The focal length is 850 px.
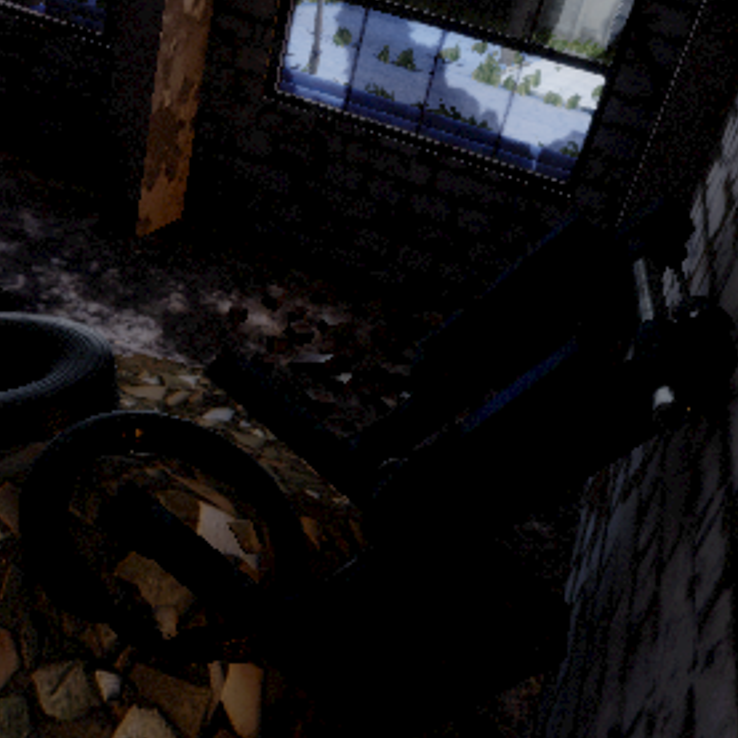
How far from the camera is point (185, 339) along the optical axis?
21.2ft

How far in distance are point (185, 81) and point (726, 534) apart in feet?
21.8

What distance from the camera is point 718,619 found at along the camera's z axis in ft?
5.81

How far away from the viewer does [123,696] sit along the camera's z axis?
10.0ft

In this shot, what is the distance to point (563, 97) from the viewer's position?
1027 inches

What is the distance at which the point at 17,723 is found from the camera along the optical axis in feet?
9.54

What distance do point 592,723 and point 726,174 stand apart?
304cm

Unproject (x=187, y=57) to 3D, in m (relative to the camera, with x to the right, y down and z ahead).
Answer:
(-1.58, -2.73, 7.31)

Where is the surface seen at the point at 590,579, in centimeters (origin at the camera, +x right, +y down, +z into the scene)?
(99, 93, 385)

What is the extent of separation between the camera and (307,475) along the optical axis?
4.98 m

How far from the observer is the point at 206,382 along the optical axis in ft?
18.9

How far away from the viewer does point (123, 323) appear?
6.39m

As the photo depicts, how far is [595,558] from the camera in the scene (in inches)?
155

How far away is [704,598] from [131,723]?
2.05 m

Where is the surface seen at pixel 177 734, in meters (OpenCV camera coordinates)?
(-0.68, 1.29, 3.07)
